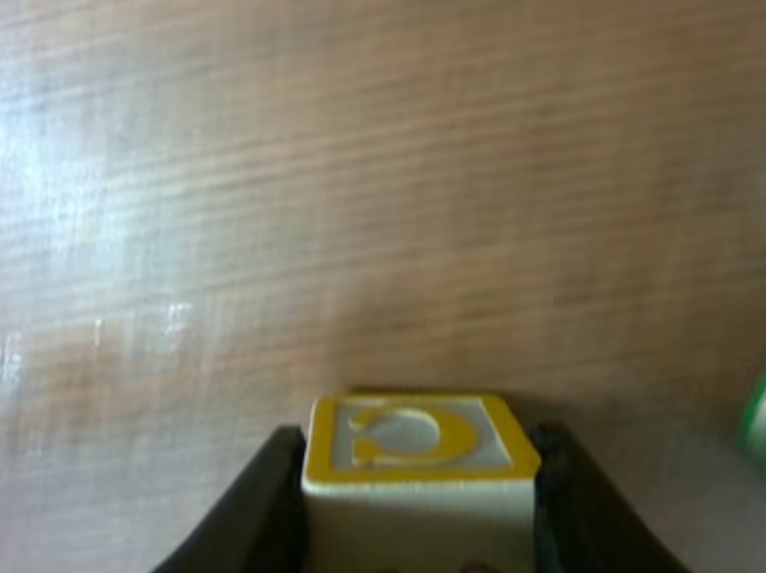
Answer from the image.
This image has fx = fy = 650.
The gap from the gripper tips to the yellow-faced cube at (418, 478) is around 19 mm.
